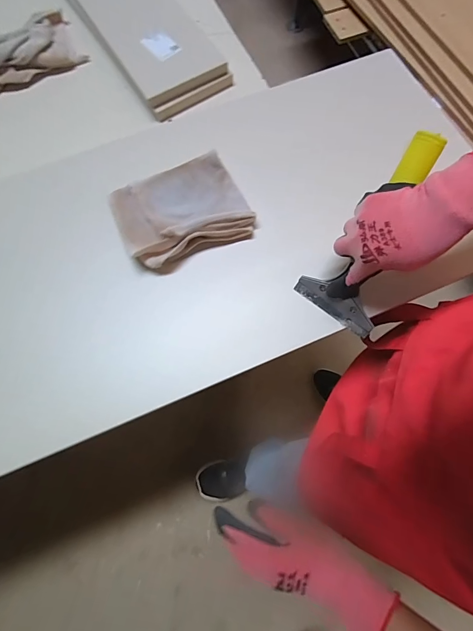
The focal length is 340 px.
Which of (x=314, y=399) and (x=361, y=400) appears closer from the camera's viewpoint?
(x=361, y=400)

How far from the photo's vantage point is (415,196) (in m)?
0.296

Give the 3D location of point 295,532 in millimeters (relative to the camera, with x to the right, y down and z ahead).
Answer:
(60, 219, 371)

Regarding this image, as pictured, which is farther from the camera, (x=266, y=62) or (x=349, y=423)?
(x=266, y=62)

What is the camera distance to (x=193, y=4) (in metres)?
0.553

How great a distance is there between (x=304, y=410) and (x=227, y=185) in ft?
2.745

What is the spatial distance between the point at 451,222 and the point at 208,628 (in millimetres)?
1229

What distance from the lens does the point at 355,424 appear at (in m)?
0.513

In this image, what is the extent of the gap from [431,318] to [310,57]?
1680 mm

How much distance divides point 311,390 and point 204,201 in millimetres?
809

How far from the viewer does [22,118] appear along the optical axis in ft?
1.719

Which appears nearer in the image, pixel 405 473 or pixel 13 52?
pixel 405 473

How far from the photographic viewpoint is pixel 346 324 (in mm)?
404

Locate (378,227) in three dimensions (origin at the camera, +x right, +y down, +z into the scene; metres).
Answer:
(0.131, -0.082, 0.309)

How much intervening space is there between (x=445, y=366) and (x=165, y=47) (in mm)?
595

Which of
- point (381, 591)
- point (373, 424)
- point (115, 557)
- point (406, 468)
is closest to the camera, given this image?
point (381, 591)

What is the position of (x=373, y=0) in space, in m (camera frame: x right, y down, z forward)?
(0.463, -1.067, 1.061)

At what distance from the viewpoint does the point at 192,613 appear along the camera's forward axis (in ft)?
3.364

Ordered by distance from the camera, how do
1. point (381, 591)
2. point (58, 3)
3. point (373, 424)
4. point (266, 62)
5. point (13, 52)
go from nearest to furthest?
point (381, 591) → point (373, 424) → point (13, 52) → point (58, 3) → point (266, 62)

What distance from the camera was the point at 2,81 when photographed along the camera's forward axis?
50.7 centimetres

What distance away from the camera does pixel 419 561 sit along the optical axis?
14.46 inches

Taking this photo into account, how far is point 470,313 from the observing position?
0.385 meters

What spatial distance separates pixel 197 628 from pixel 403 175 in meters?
1.242
